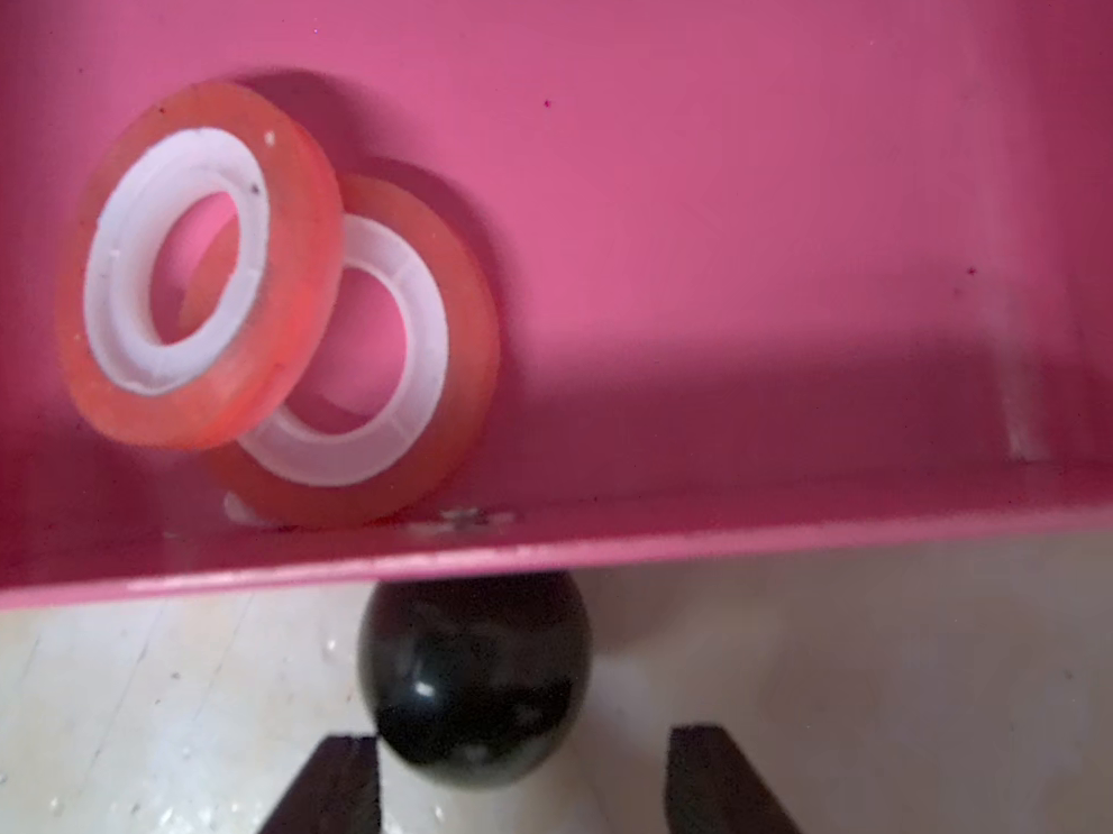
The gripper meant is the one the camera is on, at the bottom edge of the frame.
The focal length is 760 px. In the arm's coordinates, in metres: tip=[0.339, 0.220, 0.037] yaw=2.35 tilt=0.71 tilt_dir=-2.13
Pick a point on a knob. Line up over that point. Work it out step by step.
Knob: at (476, 687)
Where the gripper would land: (515, 794)
Error right in the picture: about -0.003 m
Error up in the picture: about 0.013 m
Picture right, in the arm's axes = (cos(yaw), sin(yaw)) = (cos(2.35), sin(2.35)) = (-0.703, 0.711)
Picture up, in the arm's axes = (-sin(yaw), cos(yaw)) = (-0.711, -0.703)
Move = error right * picture right + error up * picture up = -0.003 * (-0.703, 0.711) + 0.013 * (-0.711, -0.703) = (-0.007, -0.011) m
Target = tip + move = (0.339, 0.220) + (-0.007, -0.011) = (0.332, 0.209) m
Length of the move = sqrt((-0.007)^2 + (-0.011)^2) = 0.013 m
Lined up before moving (within 0.02 m)? 0.013 < 0.02, so yes
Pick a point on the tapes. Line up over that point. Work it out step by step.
Tapes: at (298, 317)
Where the gripper would land: (515, 794)
Error right in the picture: about -0.031 m
Error up in the picture: about 0.058 m
Picture right, in the arm's axes = (cos(yaw), sin(yaw)) = (cos(2.35), sin(2.35)) = (-0.703, 0.711)
Picture up, in the arm's axes = (-sin(yaw), cos(yaw)) = (-0.711, -0.703)
Move = error right * picture right + error up * picture up = -0.031 * (-0.703, 0.711) + 0.058 * (-0.711, -0.703) = (-0.019, -0.063) m
Target = tip + move = (0.339, 0.220) + (-0.019, -0.063) = (0.320, 0.157) m
Length of the move = sqrt((-0.019)^2 + (-0.063)^2) = 0.066 m
Lined up before moving (within 0.02 m)? 0.066 >= 0.02, so no
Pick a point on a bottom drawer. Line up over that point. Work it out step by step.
Bottom drawer: at (710, 49)
Where the gripper would land: (515, 794)
Error right in the picture: about 0.028 m
Error up in the picture: about 0.097 m
Picture right, in the arm's axes = (cos(yaw), sin(yaw)) = (cos(2.35), sin(2.35)) = (-0.703, 0.711)
Picture up, in the arm's axes = (-sin(yaw), cos(yaw)) = (-0.711, -0.703)
Move = error right * picture right + error up * picture up = 0.028 * (-0.703, 0.711) + 0.097 * (-0.711, -0.703) = (-0.089, -0.048) m
Target = tip + move = (0.339, 0.220) + (-0.089, -0.048) = (0.250, 0.172) m
Length of the move = sqrt((-0.089)^2 + (-0.048)^2) = 0.101 m
Lined up before moving (within 0.02 m)? 0.101 >= 0.02, so no
